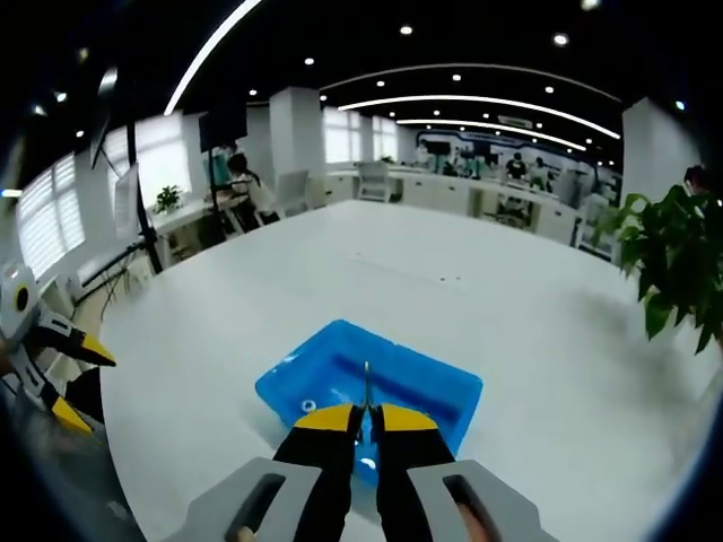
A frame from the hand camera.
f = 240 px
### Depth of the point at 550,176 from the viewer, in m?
About 3.638m.

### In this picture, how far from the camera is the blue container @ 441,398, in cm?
About 20.9cm.

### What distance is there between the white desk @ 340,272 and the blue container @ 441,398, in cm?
About 31.8cm.

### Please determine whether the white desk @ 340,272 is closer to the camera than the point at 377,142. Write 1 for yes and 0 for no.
1

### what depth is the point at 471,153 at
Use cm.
About 453.8cm.

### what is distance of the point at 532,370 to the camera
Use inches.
About 9.3in.

